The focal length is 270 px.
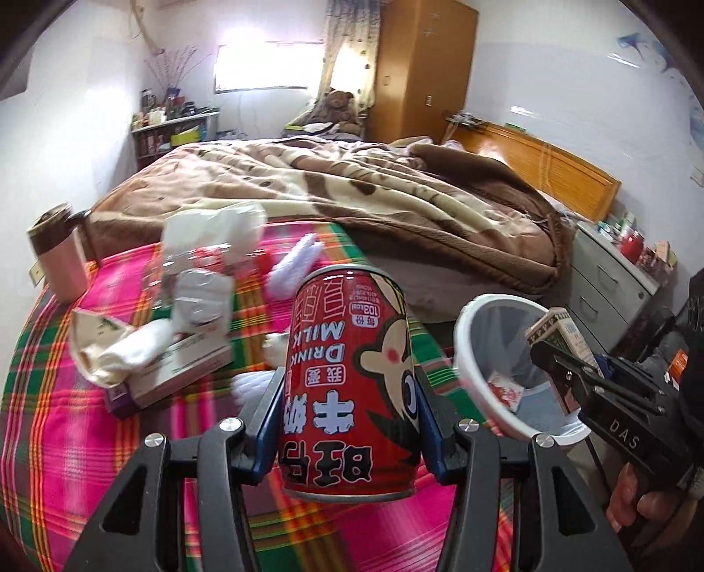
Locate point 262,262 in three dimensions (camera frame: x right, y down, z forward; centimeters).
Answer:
(-9.7, -4.7, 29.8)

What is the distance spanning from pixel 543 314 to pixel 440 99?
2029 mm

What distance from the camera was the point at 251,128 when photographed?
6.609 feet

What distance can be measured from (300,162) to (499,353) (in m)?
0.899

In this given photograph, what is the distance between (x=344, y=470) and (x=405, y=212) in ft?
2.242

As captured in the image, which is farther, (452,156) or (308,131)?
(308,131)

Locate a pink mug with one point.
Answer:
[60,259]

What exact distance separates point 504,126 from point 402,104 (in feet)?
2.473

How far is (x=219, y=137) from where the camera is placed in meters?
1.895

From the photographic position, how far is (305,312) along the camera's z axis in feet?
0.337

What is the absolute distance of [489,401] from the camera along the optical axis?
8.86 inches

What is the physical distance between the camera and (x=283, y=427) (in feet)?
0.274

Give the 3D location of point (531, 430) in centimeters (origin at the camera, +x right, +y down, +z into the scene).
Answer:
(17.9, 12.3, 20.0)

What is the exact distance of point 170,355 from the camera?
0.658 ft

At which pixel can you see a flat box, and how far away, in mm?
(181, 370), 193 mm

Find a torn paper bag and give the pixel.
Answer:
[95, 335]

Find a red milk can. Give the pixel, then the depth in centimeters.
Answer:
[348, 387], 8.0 centimeters

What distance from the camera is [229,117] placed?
1880 mm

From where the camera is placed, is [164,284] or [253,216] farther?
[253,216]

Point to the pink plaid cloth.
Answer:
(66, 423)

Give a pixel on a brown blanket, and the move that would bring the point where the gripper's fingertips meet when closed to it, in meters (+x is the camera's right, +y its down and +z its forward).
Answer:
(396, 197), offset (0.131, -0.322, 0.554)

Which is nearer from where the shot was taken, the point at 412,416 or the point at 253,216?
the point at 412,416

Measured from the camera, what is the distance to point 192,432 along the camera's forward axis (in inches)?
6.89
